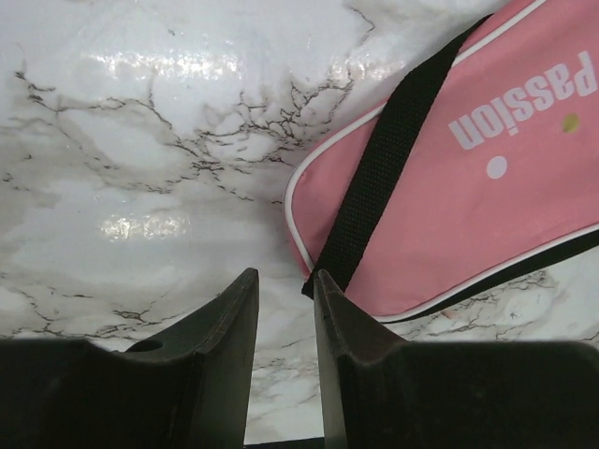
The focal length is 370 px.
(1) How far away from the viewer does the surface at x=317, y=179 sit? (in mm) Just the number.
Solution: 176
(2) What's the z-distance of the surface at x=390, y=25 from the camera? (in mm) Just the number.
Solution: 175
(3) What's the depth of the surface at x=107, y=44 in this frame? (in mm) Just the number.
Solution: 158
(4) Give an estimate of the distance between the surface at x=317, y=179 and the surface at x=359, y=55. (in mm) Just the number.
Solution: 63
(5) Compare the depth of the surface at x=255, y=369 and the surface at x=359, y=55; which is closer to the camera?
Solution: surface at x=359, y=55
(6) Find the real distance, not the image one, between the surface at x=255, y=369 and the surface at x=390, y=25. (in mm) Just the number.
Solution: 202
